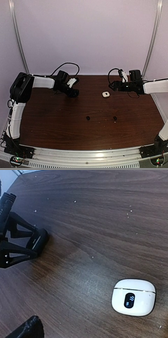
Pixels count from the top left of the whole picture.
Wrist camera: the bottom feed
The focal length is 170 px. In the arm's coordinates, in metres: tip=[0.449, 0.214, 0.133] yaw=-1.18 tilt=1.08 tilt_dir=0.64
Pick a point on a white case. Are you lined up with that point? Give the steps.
White case: at (133, 296)
Spot straight below the gripper: (151, 332)
Gap right in the image ≈ -0.013 m
Gap up in the image ≈ 0.043 m
Image right, in the arm's axes = (cos(yaw), sin(yaw)) = (cos(-1.18), sin(-1.18)) = (0.381, -0.925)
Image up, in the arm's axes = (-sin(yaw), cos(yaw)) = (0.925, 0.381)
Move = gap right × image right + gap up × image up = -0.013 × (0.381, -0.925) + 0.043 × (0.925, 0.381) = (0.035, 0.028) m
Goal = tip + move = (0.449, 0.214) + (0.035, 0.028) = (0.484, 0.242) m
Distance to move = √(0.035² + 0.028²) = 0.045 m
Lined up (within 0.02 m)? 0.045 ≥ 0.02, so no
